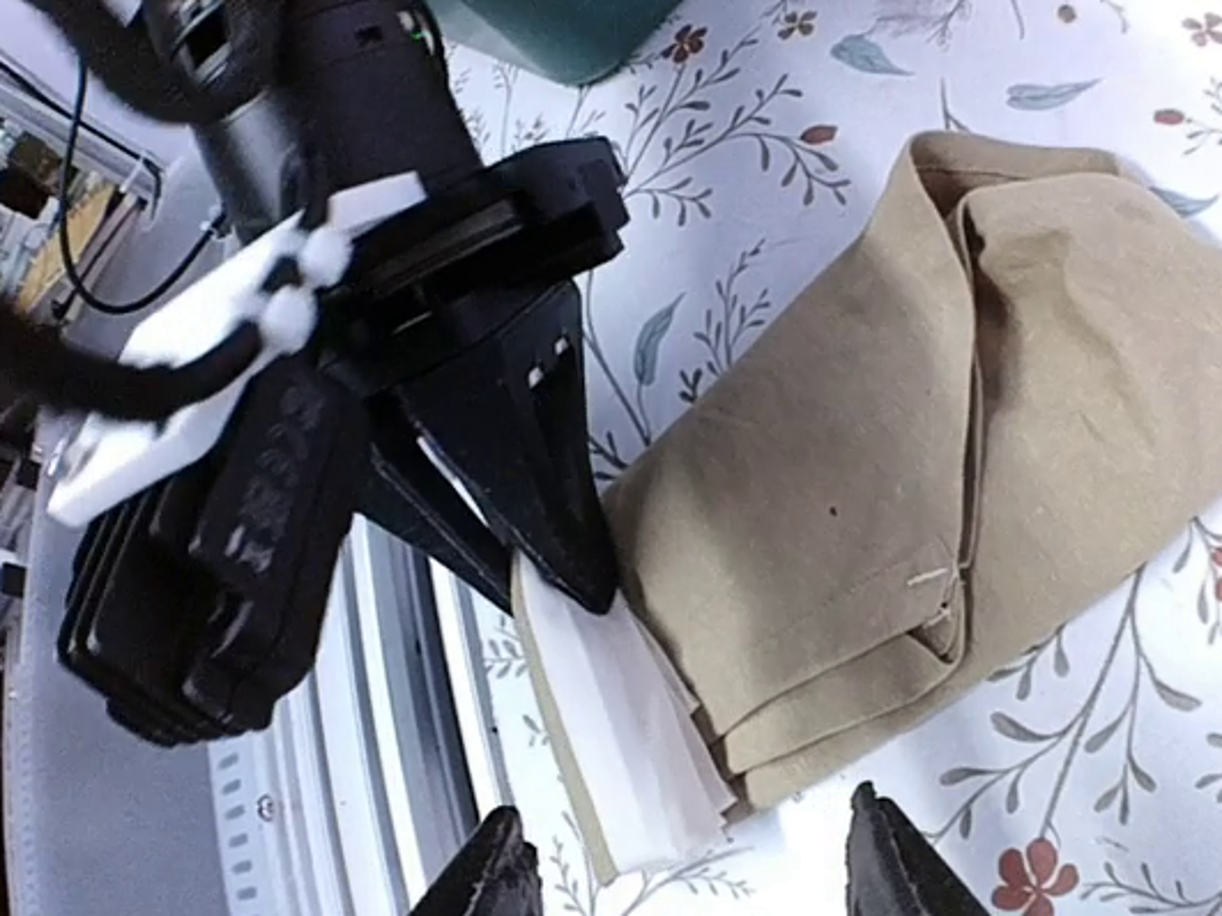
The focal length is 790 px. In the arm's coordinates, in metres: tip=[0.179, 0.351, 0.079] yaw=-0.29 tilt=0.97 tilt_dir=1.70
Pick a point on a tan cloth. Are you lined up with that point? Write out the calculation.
Tan cloth: pixel (1027, 378)
Going straight down, the gripper lands at: (865, 800)
Error right in the image ≈ 0.048 m
Error up in the image ≈ 0.081 m
Image right, in the arm's axes = (cos(yaw), sin(yaw)) = (cos(-0.29), sin(-0.29)) = (0.958, -0.286)
Image up, in the arm's axes = (-sin(yaw), cos(yaw)) = (0.286, 0.958)
Move = error right × image right + error up × image up = 0.048 × (0.958, -0.286) + 0.081 × (0.286, 0.958) = (0.069, 0.064) m
New position = tip + move = (0.179, 0.351) + (0.069, 0.064) = (0.248, 0.415) m
Length of the move = √(0.069² + 0.064²) = 0.094 m
Lined up (within 0.02 m)? 0.094 ≥ 0.02, so no
